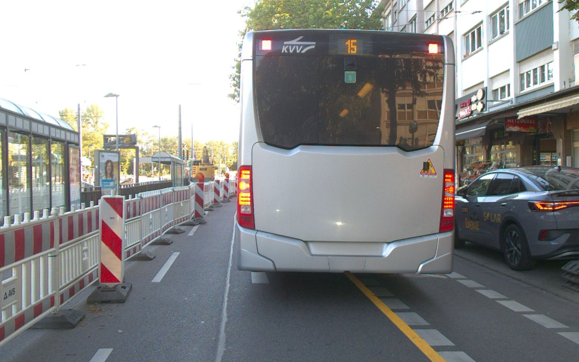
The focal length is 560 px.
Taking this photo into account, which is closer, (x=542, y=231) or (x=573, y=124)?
(x=542, y=231)

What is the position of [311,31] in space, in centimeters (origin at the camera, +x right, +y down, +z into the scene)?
(25, -161, 634)

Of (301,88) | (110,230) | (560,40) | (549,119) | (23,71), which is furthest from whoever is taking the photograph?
(23,71)

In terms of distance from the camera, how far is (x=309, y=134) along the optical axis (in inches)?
246

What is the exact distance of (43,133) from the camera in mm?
13367

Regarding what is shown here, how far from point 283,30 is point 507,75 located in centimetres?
2086

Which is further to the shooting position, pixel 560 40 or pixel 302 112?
pixel 560 40

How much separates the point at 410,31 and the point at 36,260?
455cm

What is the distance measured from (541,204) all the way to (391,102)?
12.0 feet

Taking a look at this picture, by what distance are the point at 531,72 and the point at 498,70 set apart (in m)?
3.55

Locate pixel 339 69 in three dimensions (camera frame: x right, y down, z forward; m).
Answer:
(0.55, -1.18, 6.25)

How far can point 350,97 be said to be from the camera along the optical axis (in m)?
6.25

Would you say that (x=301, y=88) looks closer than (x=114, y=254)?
Yes

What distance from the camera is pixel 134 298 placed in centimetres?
685

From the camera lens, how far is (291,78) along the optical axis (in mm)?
6282

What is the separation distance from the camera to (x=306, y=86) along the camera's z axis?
6244 millimetres

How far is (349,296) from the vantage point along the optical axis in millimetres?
6775

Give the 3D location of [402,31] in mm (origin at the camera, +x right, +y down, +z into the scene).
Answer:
(1307, -1638, 6457)

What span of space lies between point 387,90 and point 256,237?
2.12 meters

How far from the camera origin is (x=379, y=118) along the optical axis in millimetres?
6282

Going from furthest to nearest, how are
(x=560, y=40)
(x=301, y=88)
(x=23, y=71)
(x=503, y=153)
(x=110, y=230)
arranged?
(x=503, y=153)
(x=23, y=71)
(x=560, y=40)
(x=110, y=230)
(x=301, y=88)

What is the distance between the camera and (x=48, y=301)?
212 inches

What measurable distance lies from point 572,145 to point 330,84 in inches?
635
